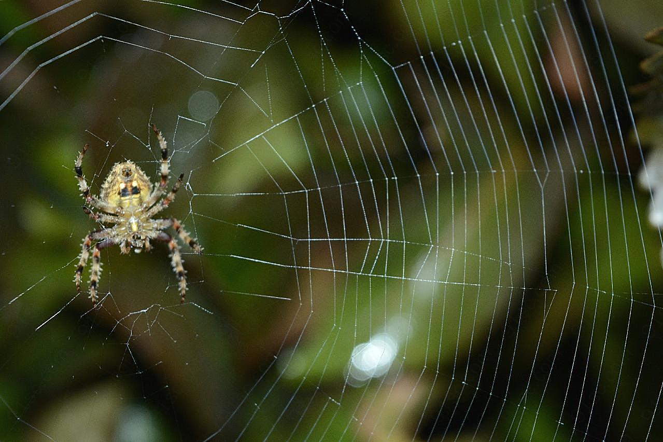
Query: Looking at the picture, what's the actual width of the spider @ (130, 216), in centimeters?
Result: 1.6 cm
Query: How far does the spider @ (130, 216) lie from the point of view of this shot, in centimeters?
Result: 10.2 cm
Query: The spider @ (130, 216): how long, in centimeters?
Result: 2.6 cm
